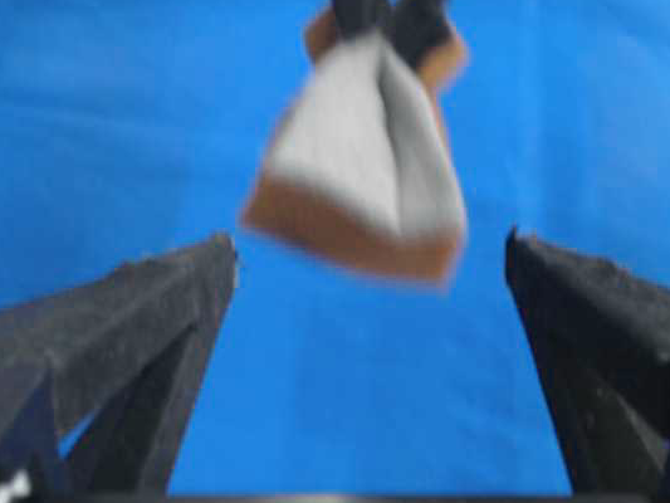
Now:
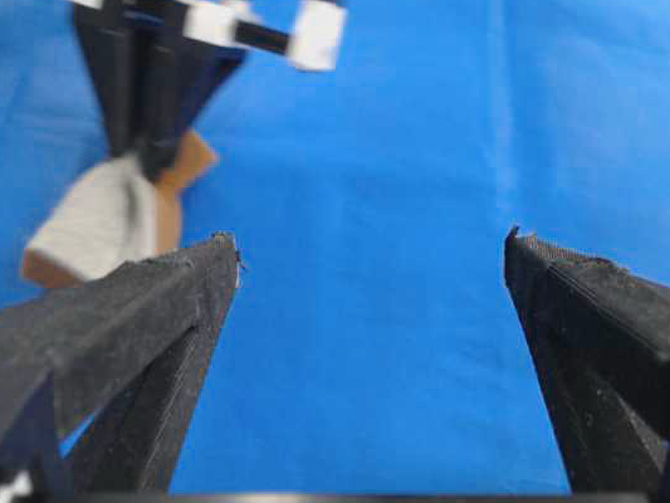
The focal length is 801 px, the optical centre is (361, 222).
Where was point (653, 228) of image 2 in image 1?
out of view
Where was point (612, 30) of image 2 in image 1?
[658, 28]
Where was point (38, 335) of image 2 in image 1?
on the gripper
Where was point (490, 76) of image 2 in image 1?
[521, 77]
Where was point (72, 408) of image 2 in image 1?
on the gripper
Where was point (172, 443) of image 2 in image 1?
on the gripper
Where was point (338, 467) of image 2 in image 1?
out of view
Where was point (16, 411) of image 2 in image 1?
on the gripper
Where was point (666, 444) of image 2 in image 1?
on the gripper
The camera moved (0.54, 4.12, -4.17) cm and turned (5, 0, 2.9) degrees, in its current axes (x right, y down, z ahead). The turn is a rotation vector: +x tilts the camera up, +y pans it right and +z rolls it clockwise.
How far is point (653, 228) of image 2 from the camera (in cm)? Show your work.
Match in image 1: out of view, so can't triangulate
Estimated depth ≈ 40.2 cm
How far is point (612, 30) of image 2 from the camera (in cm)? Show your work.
Match in image 1: (658, 28)
Lens distortion: small
Without the rotation = (658, 28) rotated by (-5, 0, -2.9) degrees = (644, 86)
Parallax in y = 86 − 30 = 56 px
Pixels from centre = 86 − 222 = -136 px
Depth = (focal length × move down − pixels from centre × move ahead) / parallax = (801 × 4.12 − (-136) × (-4.17)) / 56 = (3300.12 − 567.12) / 56 = 2733 / 56 = 48.8 cm
